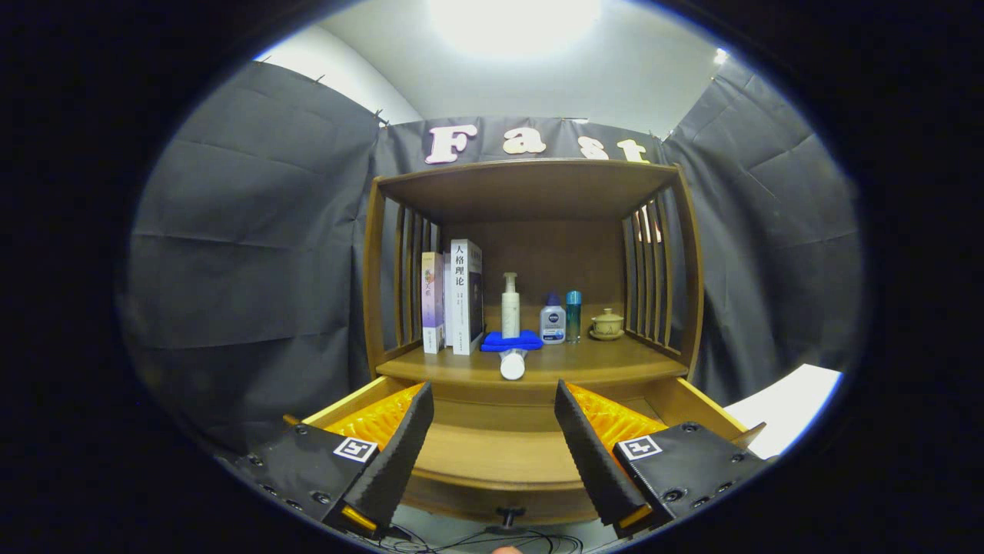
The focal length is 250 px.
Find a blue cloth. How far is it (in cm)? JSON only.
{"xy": [527, 341], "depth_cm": 51.9}
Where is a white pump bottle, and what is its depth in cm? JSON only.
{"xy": [510, 297], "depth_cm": 57.6}
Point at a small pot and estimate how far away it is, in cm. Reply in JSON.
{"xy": [606, 322], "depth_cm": 54.8}
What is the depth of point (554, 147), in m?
1.208
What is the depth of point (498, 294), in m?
0.682
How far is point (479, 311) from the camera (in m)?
0.591
